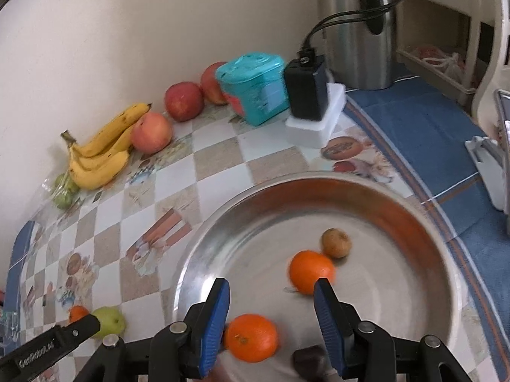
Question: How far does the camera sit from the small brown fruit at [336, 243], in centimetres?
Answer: Roughly 17.9 centimetres

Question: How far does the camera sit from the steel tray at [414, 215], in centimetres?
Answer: Roughly 16.2 centimetres

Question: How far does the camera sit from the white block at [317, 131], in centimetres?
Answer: Roughly 24.1 centimetres

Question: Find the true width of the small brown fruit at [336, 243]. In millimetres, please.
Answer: Roughly 26 millimetres

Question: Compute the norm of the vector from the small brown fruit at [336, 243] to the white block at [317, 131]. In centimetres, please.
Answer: Roughly 13.6 centimetres

